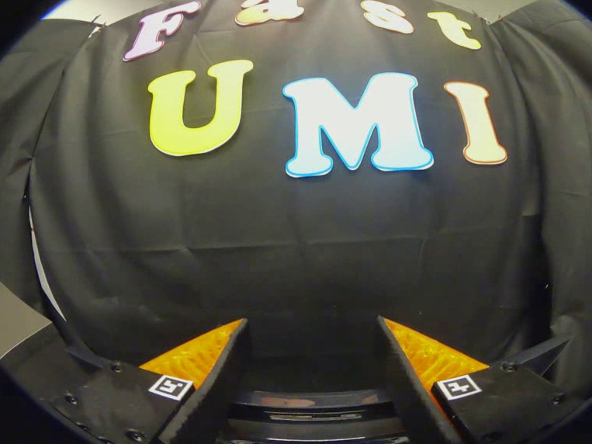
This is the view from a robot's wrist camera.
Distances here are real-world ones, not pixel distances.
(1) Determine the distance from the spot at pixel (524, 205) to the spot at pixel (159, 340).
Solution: Approximately 120.8 centimetres.
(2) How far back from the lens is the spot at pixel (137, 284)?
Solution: That's 61.8 centimetres.
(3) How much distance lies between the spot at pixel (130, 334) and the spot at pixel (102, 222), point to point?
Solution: 41.1 centimetres
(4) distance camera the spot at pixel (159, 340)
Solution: Somewhere near 63.5 centimetres.
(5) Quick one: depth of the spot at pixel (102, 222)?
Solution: The spot at pixel (102, 222) sits about 58.2 centimetres away.
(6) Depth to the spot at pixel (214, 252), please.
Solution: Estimated at 62.1 centimetres.
